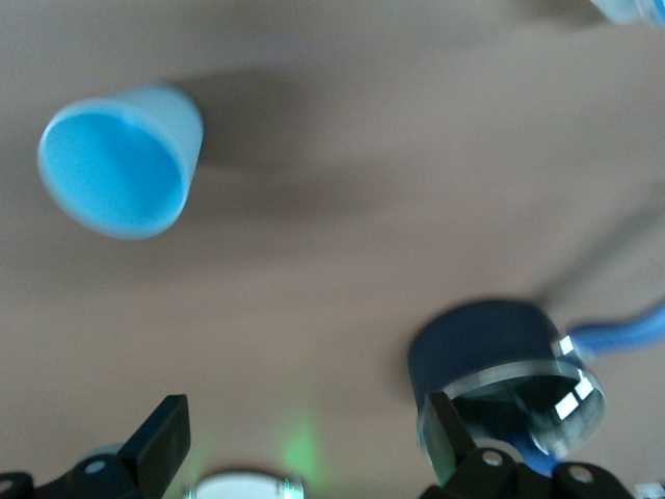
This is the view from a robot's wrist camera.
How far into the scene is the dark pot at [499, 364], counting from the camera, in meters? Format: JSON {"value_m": 0.333}
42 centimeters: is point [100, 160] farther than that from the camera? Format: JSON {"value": false}
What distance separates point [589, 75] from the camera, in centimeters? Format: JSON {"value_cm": 27.1}
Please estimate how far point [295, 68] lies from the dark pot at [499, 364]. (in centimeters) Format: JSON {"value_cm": 27.8}
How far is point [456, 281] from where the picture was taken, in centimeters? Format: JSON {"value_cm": 37.5}
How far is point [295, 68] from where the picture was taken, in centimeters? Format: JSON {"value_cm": 26.3}
